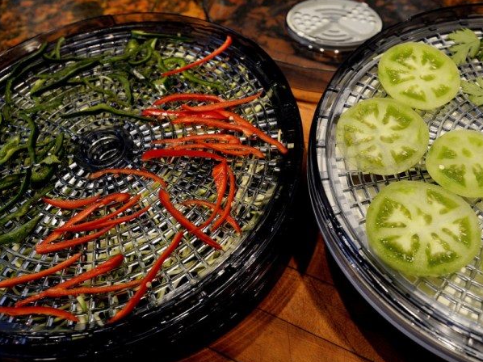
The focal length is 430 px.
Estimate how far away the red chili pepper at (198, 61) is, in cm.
41.3
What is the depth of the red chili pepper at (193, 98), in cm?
38.6
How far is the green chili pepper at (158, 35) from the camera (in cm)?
43.7
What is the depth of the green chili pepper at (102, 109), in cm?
38.4
